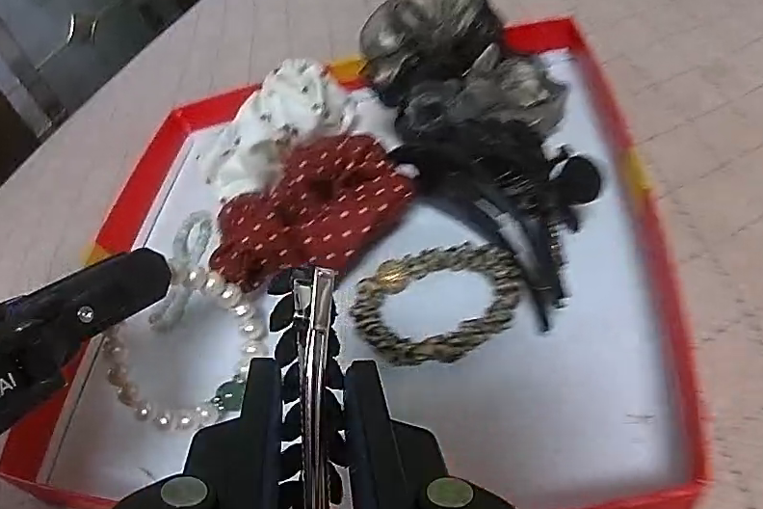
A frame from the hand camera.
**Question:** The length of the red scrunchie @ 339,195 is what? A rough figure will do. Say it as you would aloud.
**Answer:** Eighty-seven millimetres

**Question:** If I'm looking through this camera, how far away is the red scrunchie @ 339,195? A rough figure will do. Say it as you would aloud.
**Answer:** Two hundred forty-seven millimetres

